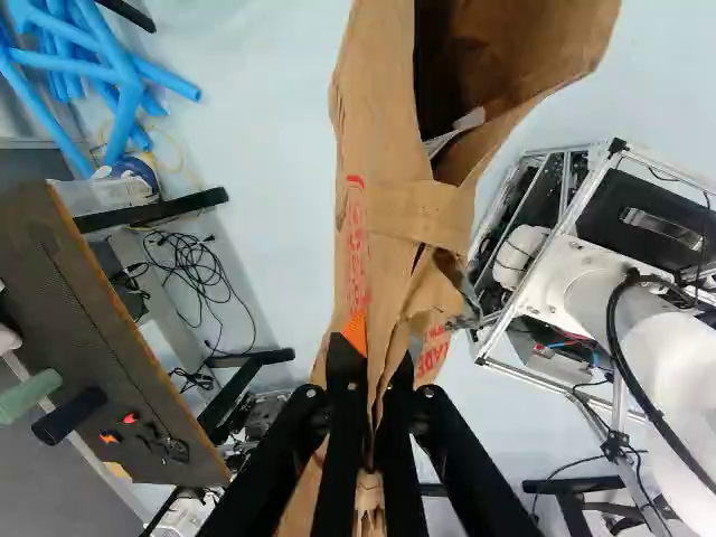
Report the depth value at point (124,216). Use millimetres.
~930 millimetres
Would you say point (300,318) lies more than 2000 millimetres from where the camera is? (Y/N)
N
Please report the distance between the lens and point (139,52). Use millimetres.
~1026 millimetres
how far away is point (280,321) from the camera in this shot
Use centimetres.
~143.9 centimetres
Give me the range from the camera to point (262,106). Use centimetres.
~103.8 centimetres
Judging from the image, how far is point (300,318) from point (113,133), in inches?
~43.7 inches
